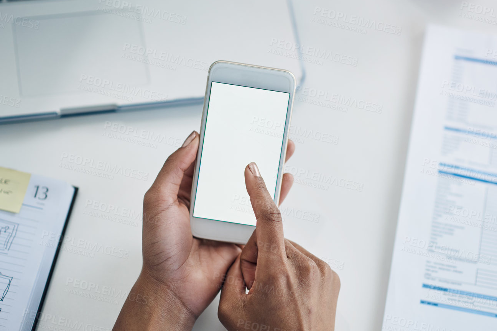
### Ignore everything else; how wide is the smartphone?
About 0.067 metres.

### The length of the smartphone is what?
About 0.135 metres.

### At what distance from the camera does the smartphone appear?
About 0.433 metres.

